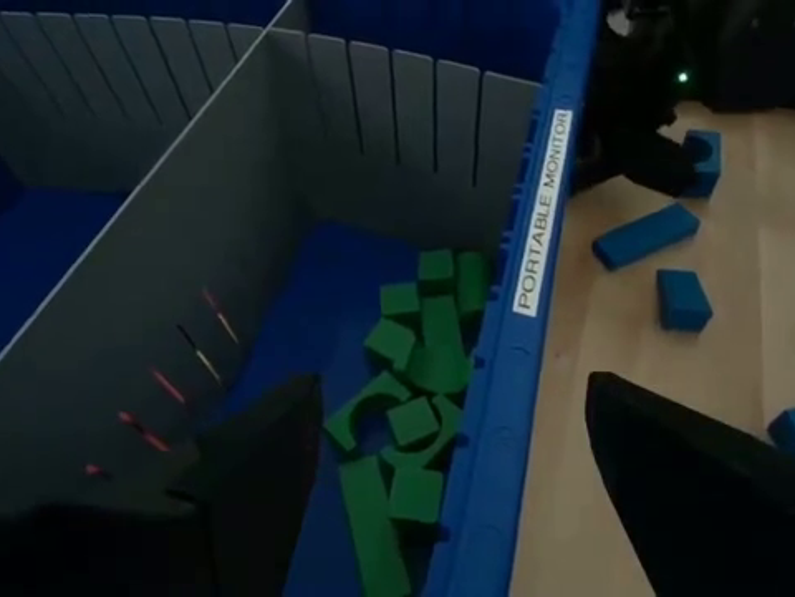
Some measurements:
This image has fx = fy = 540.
Query: To put the small green block at (416, 495) on the opposite side of the blue rectangular block at (636, 239) in the camera's view, should it be moved right or left?
Result: Right.
Query: Suppose a coordinate system puts the blue rectangular block at (636, 239) at a lower x than the narrow green block at (383, 392). Toward which image side, right or left, does x increase?
Result: Left.
Query: Cropping away the lower part of the picture bit by bit, which of the small green block at (416, 495) or the blue rectangular block at (636, 239) is the last to remain?
Result: The blue rectangular block.
